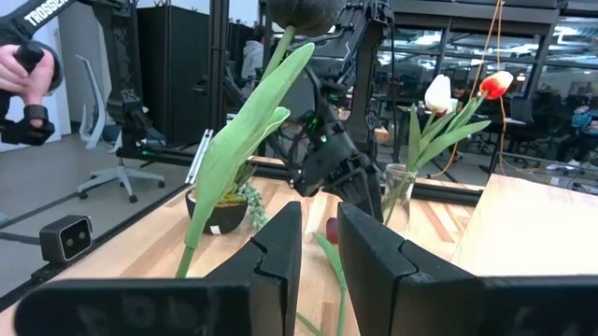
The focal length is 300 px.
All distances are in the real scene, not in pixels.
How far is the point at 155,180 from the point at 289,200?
99.21 inches

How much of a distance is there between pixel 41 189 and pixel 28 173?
47.2 cm

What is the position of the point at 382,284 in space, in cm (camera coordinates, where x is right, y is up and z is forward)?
(1.8, -2.5, 6.5)

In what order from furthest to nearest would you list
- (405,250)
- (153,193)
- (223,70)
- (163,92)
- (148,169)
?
(163,92), (148,169), (153,193), (223,70), (405,250)

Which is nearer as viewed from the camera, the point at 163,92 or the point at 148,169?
the point at 148,169

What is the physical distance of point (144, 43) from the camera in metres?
3.413

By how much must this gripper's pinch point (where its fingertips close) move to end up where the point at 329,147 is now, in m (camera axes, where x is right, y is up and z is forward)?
(0.026, 0.039, 0.240)

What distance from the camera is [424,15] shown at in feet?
13.767

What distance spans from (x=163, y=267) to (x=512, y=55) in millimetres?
5197

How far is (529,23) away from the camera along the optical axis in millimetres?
4021

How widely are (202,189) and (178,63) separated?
3.722 metres

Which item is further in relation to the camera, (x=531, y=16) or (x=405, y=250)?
(x=531, y=16)

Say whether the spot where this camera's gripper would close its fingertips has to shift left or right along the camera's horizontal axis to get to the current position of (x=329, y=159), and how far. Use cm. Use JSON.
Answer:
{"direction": "right", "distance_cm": 2.6}

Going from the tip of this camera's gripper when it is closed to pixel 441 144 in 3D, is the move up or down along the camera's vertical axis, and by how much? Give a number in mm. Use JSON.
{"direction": "up", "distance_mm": 48}

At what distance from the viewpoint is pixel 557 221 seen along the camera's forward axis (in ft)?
0.949

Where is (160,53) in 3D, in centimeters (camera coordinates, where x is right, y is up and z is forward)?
(-152.7, 125.6, 338.3)

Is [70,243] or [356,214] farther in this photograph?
[70,243]

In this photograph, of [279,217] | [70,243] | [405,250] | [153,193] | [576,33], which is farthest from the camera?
[576,33]

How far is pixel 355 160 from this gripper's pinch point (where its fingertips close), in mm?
240

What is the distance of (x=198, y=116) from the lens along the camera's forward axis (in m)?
3.620

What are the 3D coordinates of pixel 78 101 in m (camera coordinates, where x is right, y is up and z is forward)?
(-2.595, 0.771, 3.590)

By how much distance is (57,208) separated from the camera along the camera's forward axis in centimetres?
218.6

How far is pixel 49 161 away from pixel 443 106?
12.317 ft

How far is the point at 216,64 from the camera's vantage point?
2.366 ft

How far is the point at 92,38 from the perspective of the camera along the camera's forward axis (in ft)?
11.153

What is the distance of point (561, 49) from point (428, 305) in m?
5.550

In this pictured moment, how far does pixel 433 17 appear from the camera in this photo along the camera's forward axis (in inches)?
164.89
